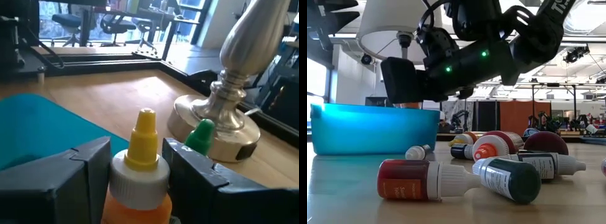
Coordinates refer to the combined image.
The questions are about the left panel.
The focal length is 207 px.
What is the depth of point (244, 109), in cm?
38.5
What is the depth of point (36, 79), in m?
0.36
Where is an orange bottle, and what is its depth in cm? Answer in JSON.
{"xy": [138, 186], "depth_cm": 8.3}
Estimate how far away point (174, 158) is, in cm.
8.7
